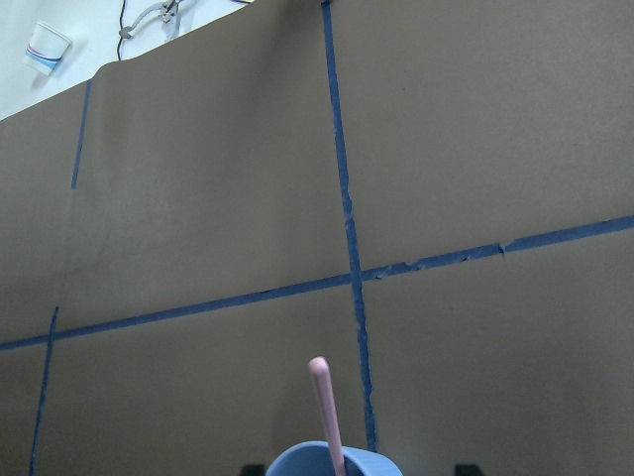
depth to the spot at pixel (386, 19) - 51 cm
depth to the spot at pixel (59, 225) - 63 cm
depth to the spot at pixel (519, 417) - 33 cm
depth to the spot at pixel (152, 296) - 52 cm
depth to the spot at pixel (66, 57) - 99 cm
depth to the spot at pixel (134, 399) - 48 cm
